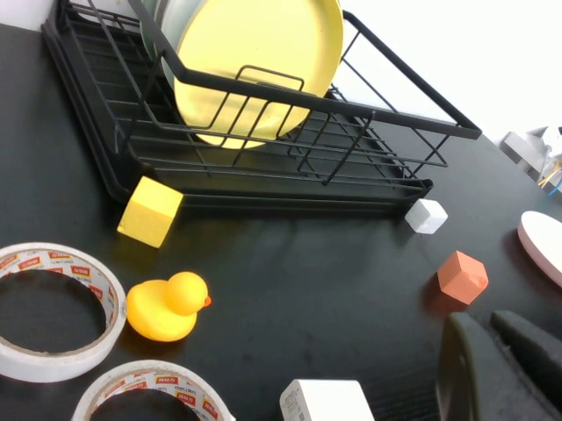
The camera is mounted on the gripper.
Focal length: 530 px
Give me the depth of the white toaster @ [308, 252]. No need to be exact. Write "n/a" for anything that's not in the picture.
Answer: n/a
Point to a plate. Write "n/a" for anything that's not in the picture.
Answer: [255, 53]
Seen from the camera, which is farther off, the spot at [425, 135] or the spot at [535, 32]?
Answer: The spot at [535, 32]
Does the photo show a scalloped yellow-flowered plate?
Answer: No
